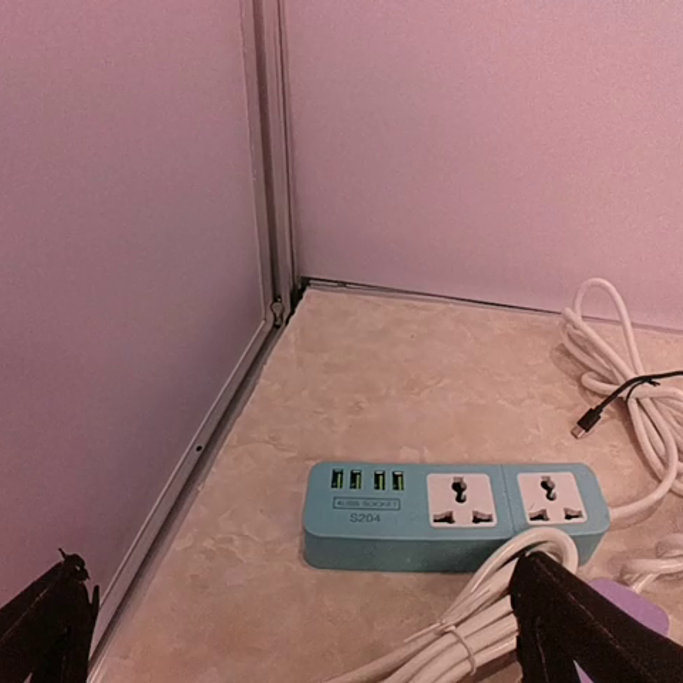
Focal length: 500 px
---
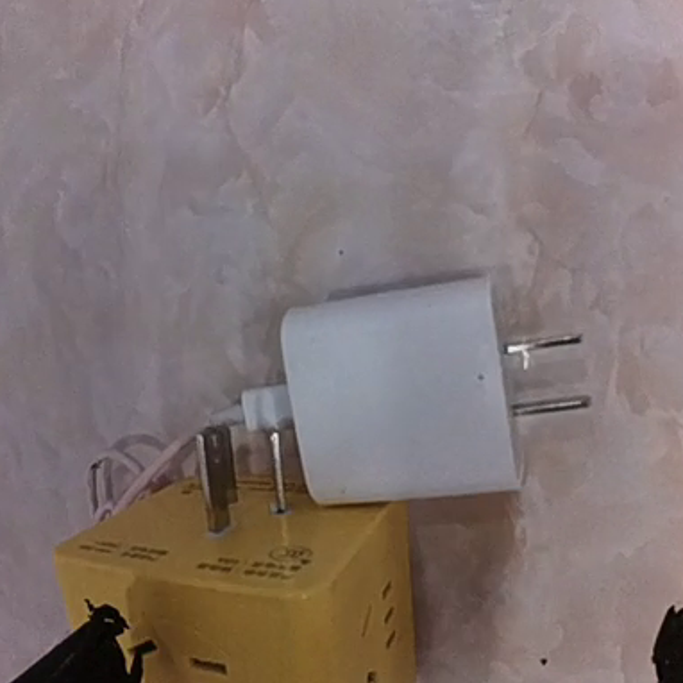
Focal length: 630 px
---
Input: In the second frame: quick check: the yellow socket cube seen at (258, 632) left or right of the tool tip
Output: Left.
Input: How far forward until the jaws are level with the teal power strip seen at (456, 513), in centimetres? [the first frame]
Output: 10.4 cm or so.
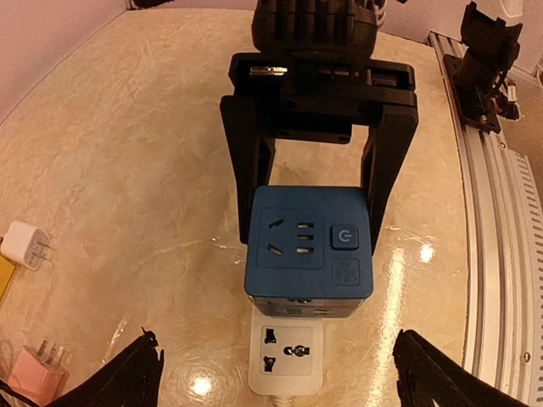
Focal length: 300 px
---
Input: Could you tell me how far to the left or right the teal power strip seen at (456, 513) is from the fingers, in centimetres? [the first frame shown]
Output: Should be 7.8 cm to the right.
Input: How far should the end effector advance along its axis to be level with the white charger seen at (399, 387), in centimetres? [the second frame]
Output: It's 4.0 cm.
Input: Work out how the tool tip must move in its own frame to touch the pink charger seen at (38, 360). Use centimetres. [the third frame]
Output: 19.4 cm to the left, 10.4 cm down and 3.5 cm forward from the fingertips.
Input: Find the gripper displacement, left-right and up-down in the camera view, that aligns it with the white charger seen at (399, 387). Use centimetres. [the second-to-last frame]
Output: About 0.2 cm to the right and 2.8 cm up.
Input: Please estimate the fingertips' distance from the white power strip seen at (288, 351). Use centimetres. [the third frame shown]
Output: roughly 9.8 cm
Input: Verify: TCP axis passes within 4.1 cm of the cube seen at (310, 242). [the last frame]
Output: Yes
